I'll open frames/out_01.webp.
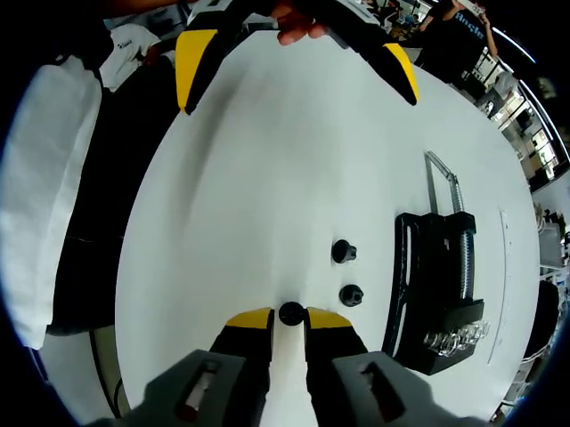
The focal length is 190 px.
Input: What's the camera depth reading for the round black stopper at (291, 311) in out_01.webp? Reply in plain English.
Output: 12.3 cm or so.
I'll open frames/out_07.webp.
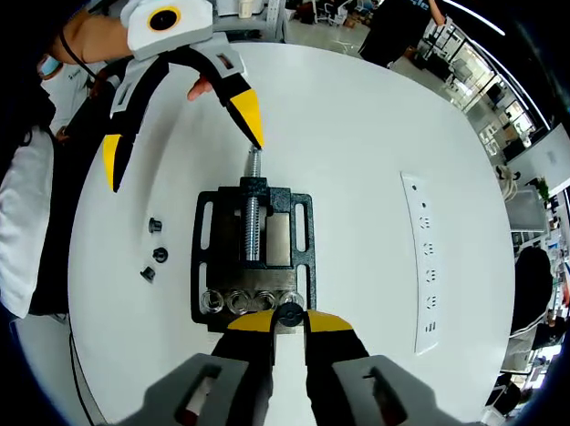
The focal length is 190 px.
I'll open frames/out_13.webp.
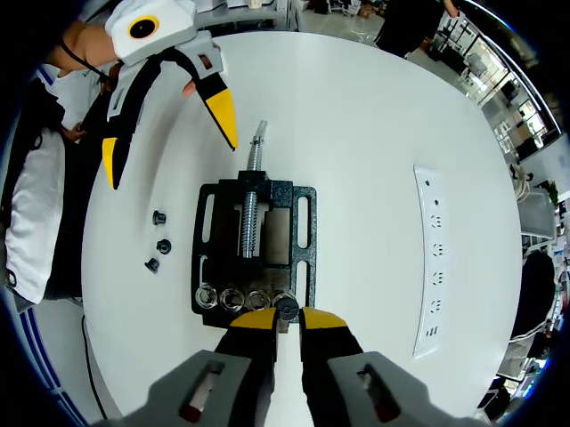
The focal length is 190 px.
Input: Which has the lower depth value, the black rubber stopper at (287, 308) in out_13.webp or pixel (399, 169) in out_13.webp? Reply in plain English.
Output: The black rubber stopper at (287, 308) in out_13.webp, I think.
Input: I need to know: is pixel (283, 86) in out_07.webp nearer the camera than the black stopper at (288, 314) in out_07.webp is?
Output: no
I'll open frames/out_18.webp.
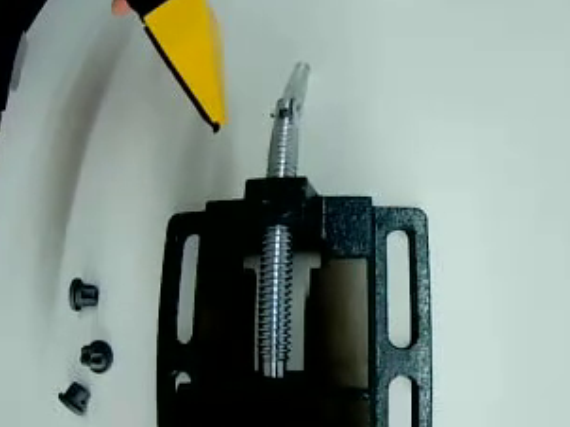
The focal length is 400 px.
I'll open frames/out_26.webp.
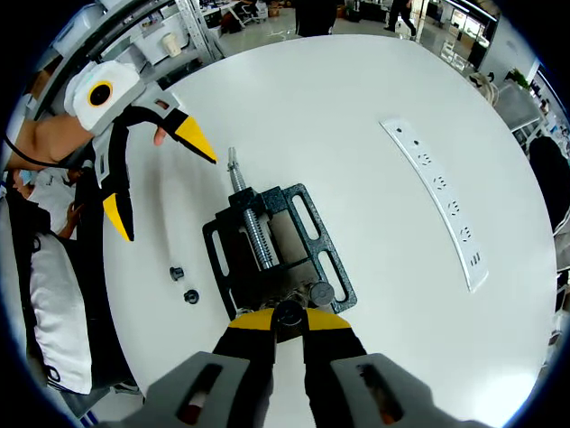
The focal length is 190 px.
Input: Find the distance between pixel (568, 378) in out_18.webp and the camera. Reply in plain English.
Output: Around 15.2 cm.
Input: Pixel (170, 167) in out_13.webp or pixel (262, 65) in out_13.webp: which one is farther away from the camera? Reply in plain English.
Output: Pixel (262, 65) in out_13.webp.
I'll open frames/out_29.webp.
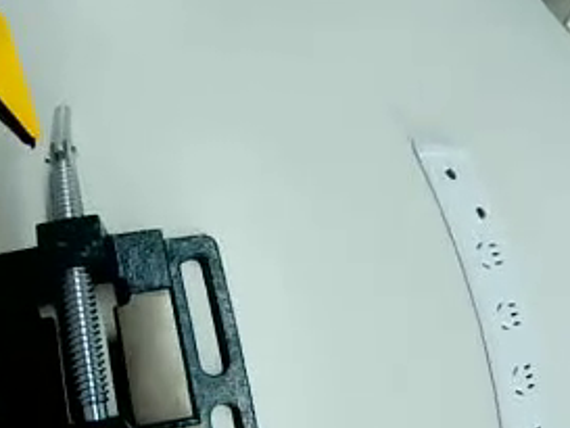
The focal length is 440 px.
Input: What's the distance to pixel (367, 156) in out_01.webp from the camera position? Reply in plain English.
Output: Maybe 18.0 cm.
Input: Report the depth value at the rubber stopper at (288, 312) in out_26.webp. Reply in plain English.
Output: 11.9 cm, roughly.
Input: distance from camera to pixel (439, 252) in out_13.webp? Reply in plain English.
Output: Close to 21.1 cm.
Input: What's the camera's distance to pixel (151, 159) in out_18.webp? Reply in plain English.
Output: Somewhere near 24.2 cm.
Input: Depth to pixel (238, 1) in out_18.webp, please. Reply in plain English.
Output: Roughly 28.7 cm.
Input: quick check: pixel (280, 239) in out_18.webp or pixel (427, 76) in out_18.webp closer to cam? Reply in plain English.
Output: Pixel (280, 239) in out_18.webp is closer to the camera.
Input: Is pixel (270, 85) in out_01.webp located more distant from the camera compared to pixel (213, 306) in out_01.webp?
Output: yes
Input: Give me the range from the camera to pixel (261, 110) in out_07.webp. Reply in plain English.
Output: Depth: 28.2 cm.
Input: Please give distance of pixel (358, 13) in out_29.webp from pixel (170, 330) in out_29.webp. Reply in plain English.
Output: Somewhere around 34.4 cm.
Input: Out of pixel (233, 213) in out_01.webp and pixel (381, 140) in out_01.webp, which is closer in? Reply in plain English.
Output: Pixel (233, 213) in out_01.webp, it seems.
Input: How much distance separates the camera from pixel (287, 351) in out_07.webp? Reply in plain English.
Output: Somewhere near 17.5 cm.
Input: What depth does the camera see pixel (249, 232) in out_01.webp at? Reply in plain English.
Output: Its depth is about 15.1 cm.
